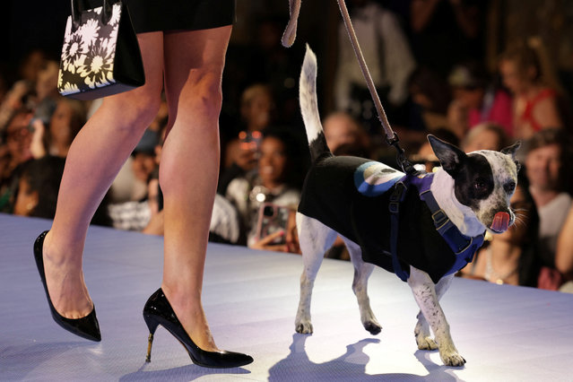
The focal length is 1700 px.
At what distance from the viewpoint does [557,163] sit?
23.9 ft

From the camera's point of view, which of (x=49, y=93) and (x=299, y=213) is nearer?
(x=299, y=213)

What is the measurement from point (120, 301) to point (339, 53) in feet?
10.3

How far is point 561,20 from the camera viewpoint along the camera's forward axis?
734 centimetres

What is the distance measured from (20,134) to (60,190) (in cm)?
731

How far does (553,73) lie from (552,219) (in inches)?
25.1

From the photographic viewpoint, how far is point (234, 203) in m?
9.24

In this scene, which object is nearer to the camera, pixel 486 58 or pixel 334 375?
pixel 334 375

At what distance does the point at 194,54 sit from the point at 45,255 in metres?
0.80

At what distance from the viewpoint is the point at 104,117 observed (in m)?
4.22

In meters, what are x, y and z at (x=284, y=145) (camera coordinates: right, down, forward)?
(-0.01, -0.24, 9.00)

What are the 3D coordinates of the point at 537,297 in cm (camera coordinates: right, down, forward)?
(97, 41, 656)

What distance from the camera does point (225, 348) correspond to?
4.78m

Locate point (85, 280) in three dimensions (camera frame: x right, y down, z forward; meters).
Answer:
(-0.80, 0.35, 6.74)

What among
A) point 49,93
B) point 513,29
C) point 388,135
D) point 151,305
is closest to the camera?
point 151,305

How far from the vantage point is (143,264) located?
24.9ft

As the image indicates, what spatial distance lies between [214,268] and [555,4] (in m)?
1.88

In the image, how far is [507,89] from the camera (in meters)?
7.57

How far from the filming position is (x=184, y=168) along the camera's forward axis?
4098mm

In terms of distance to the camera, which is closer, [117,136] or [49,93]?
[117,136]

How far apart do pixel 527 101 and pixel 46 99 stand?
4.83 metres

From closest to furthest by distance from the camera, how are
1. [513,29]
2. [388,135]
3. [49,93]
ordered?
1. [388,135]
2. [513,29]
3. [49,93]

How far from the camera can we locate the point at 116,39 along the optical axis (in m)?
3.73
